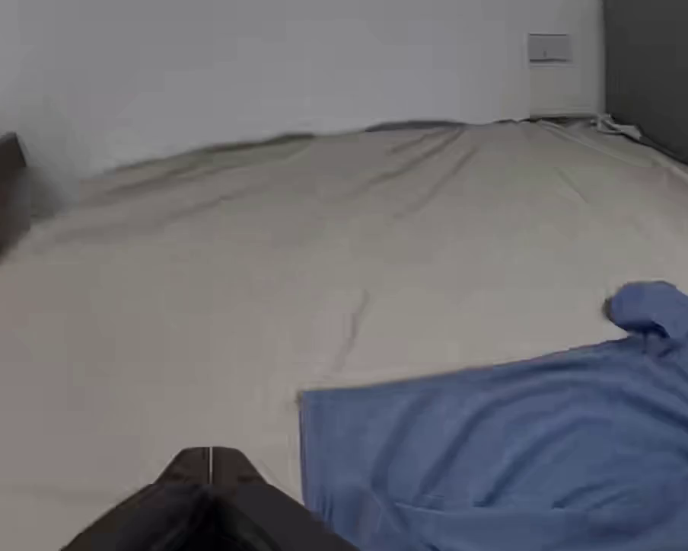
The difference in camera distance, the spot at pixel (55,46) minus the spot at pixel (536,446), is 71 cm.
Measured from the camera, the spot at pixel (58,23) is 109 cm away.
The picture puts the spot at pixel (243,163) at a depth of 127 cm.
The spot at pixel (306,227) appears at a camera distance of 89 cm.
